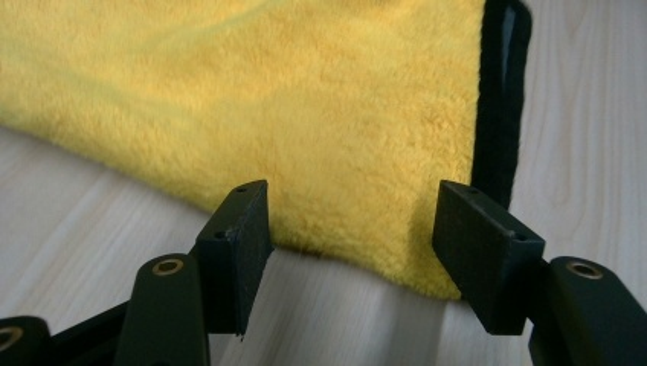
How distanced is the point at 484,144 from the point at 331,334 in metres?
0.09

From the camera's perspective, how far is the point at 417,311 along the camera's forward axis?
0.336ft

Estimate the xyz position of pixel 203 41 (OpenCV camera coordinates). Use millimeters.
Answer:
(-51, -60, 139)

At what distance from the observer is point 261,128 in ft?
0.41

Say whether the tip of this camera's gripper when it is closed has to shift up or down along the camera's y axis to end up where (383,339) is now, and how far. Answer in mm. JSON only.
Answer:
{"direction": "down", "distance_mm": 39}

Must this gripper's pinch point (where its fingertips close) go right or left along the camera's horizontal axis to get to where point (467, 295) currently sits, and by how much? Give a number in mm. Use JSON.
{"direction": "right", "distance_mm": 25}

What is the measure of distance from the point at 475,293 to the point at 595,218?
7.9 cm

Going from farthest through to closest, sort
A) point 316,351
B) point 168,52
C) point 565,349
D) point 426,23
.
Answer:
point 426,23 → point 168,52 → point 316,351 → point 565,349

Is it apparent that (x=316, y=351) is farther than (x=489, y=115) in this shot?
No

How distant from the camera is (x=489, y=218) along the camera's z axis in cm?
7.3

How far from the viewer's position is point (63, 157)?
121mm

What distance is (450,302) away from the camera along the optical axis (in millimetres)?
104

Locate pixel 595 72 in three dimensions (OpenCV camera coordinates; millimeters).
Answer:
(130, -53, 156)

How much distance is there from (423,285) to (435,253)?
0.43 inches

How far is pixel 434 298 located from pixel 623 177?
9.4cm

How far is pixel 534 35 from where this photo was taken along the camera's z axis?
167 millimetres

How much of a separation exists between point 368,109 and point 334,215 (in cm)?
4.7

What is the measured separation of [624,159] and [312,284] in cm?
13.5

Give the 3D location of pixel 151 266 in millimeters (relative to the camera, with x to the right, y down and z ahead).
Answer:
(-33, 16, 64)

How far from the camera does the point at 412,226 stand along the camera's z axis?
111mm

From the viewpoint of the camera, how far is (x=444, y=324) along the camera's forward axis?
10.1cm

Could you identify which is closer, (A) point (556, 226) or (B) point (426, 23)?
(A) point (556, 226)

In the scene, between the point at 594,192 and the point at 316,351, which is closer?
the point at 316,351

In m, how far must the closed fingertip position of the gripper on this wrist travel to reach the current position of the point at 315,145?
0.03

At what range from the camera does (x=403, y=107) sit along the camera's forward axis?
13.3 centimetres

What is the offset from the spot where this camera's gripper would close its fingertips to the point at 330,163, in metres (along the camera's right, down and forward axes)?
(-0.007, -0.014, 0.005)

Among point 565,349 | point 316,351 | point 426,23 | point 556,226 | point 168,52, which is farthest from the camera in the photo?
point 426,23
